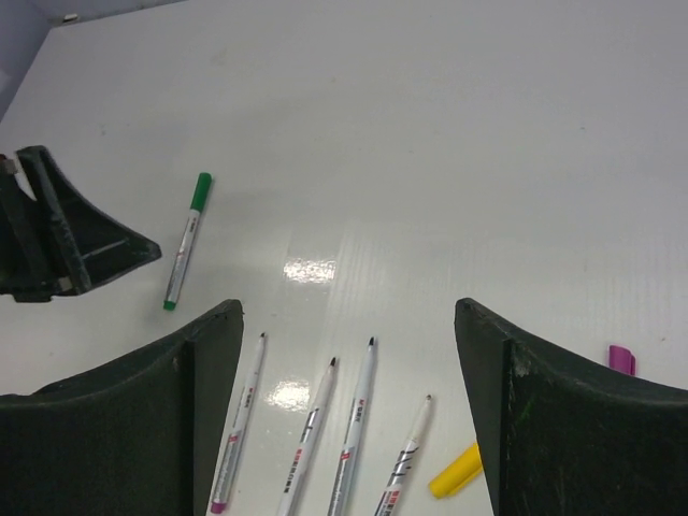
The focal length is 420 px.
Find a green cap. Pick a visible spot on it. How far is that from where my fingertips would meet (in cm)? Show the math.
Where the fingertips would meet: pixel (347, 308), depth ≈ 15.0 cm
Green cap: pixel (204, 182), depth ≈ 42.0 cm
Forward = object depth - fingertip depth = 42.0 - 15.0 = 27.0 cm
Right of the fingertips ≈ -14.5 cm
Down from the fingertips ≈ -9.7 cm
Total distance = √(forward² + right² + down²) = √(27.0² + (-14.5)² + (-9.7)²) = 32.1 cm
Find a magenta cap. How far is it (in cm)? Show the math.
Position in the image: (621, 360)
Edges: (609, 356), (636, 363)
Size in pixels = √((636 - 609)² + (363 - 356)²) = 28 px
Physical size ≈ 1.6 cm
Depth = focal length · physical size / size in pixels = 420 · 1.6 / 28 = 24.0 cm
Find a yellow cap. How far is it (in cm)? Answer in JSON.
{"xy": [467, 467], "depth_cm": 25.6}
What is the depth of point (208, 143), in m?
0.45
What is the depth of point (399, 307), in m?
0.32
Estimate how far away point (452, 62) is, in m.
0.38
